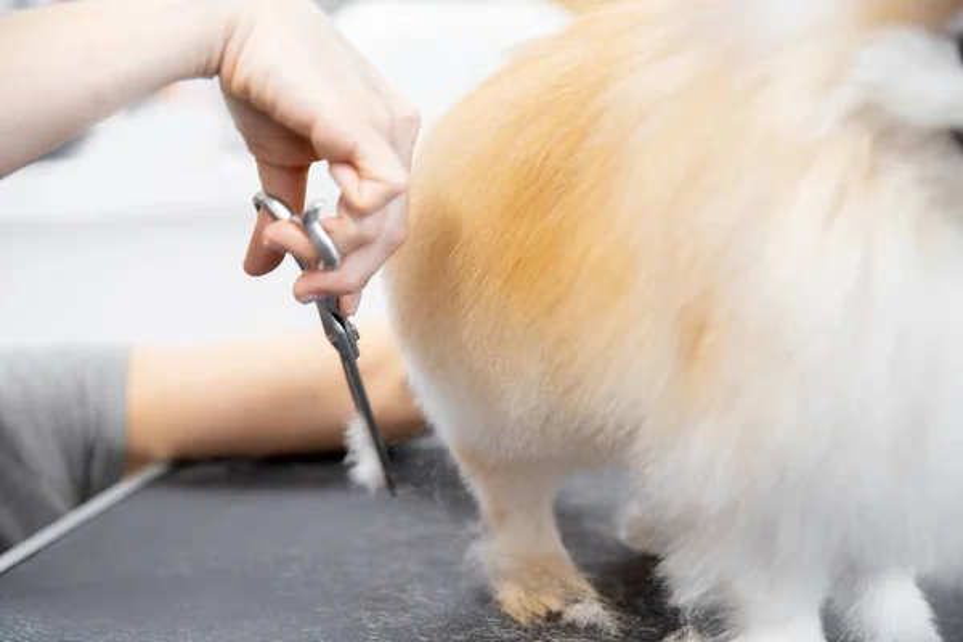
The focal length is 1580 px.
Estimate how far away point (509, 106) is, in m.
0.851
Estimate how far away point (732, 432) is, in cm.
75.1
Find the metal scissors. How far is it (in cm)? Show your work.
Pixel: (331, 310)
Edges: (270, 195), (392, 493)
Apparent span = √((392 - 270)² + (493 - 195)²) = 322 px
Actual span ≈ 17.0 cm
Distance from the camera = focal length · actual span / apparent span = 1580 · 17.0 / 322 = 83.4 cm
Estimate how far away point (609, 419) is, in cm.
80.3
